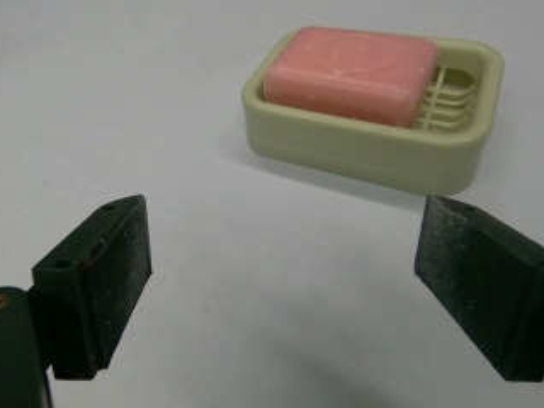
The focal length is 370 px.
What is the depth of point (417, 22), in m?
0.27
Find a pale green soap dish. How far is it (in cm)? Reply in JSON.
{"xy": [422, 158], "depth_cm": 16.5}
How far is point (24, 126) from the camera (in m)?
0.27
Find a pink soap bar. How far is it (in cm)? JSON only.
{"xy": [344, 72], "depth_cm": 17.7}
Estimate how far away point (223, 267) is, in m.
0.17
